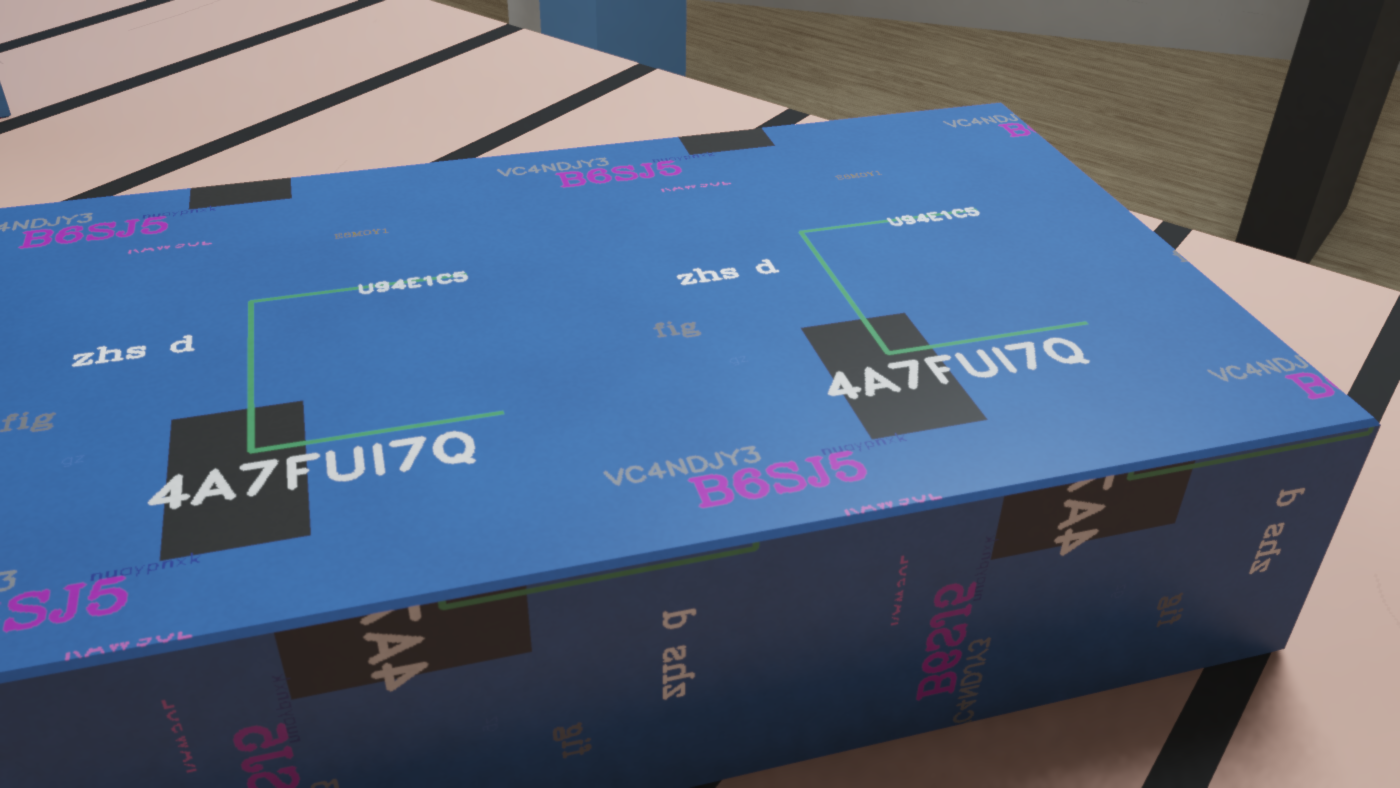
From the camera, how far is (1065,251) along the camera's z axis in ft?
0.66

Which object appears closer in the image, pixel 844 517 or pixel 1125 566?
pixel 844 517

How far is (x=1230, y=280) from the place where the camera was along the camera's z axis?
0.28 meters

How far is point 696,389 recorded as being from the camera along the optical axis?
0.17m

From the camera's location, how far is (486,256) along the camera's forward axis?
0.20 meters

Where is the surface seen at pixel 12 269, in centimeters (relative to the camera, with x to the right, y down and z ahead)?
(-10.5, -1.9, 19.1)

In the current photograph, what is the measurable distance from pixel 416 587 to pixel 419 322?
0.179 feet

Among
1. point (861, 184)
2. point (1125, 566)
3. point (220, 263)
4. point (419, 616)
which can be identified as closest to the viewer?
point (419, 616)

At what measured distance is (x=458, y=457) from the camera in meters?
0.16

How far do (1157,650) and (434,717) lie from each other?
0.10 metres

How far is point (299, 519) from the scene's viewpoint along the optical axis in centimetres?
14.7

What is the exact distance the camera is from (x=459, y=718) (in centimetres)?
15.0

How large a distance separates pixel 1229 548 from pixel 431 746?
4.35 inches

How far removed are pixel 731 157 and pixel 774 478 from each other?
9.1 cm

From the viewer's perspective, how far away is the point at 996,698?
0.586 feet

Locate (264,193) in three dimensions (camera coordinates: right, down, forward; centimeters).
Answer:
(-7.4, -3.4, 21.3)

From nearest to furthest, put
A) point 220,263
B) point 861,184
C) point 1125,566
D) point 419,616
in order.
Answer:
point 419,616, point 1125,566, point 220,263, point 861,184

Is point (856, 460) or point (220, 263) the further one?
point (220, 263)

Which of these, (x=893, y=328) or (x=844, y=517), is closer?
(x=844, y=517)

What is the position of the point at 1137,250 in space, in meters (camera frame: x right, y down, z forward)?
(0.071, -0.023, 0.203)

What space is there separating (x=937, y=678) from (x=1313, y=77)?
4.705 feet

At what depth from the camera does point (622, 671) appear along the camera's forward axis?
0.15 meters

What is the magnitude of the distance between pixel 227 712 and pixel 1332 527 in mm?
149
